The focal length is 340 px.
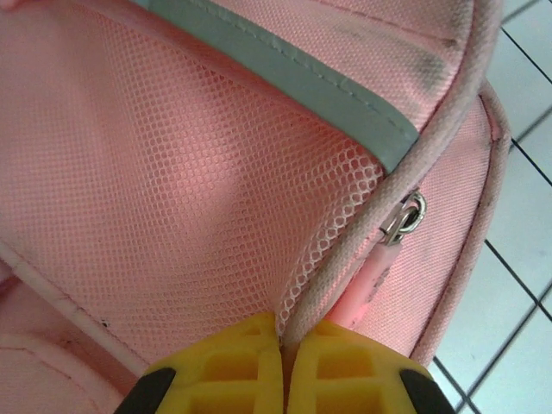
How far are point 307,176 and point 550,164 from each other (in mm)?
336

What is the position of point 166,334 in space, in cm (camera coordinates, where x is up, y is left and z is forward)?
(-3.7, 3.2, 10.1)

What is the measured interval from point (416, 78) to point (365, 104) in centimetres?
1.7

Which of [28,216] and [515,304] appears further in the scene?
[515,304]

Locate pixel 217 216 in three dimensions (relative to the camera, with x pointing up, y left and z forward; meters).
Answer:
(-0.002, 0.016, 0.099)

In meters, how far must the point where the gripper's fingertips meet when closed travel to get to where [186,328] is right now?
0.028

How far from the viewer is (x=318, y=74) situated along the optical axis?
0.077m

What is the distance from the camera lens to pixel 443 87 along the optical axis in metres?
0.078

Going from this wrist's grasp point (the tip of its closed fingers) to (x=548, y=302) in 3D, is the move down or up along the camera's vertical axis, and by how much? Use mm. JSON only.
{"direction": "down", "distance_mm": 39}

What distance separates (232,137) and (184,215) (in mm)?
27

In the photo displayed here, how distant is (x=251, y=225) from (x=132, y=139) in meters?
0.047

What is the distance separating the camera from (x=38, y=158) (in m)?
0.113

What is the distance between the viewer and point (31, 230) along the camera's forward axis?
0.108 metres

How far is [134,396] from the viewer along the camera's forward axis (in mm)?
56

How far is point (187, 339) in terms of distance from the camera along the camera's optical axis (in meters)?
0.099

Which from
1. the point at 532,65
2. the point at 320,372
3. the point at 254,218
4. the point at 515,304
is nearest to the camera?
the point at 320,372

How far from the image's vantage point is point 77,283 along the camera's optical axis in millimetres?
105

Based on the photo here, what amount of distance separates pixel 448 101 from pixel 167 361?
82 mm

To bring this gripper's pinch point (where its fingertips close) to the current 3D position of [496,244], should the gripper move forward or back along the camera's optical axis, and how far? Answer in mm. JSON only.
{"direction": "forward", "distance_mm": 176}

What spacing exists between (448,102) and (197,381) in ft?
0.258

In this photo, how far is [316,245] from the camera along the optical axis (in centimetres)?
7.5

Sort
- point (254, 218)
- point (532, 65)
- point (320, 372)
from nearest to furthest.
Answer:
point (320, 372) < point (254, 218) < point (532, 65)

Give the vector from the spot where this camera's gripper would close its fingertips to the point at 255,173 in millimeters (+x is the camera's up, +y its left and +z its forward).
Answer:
(44, 7, 1)

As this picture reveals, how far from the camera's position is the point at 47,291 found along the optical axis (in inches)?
4.08

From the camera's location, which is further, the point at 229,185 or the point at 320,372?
the point at 229,185

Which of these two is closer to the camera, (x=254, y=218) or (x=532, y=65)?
(x=254, y=218)

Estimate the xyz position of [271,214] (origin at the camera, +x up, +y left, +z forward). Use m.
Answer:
(-0.001, 0.001, 0.091)
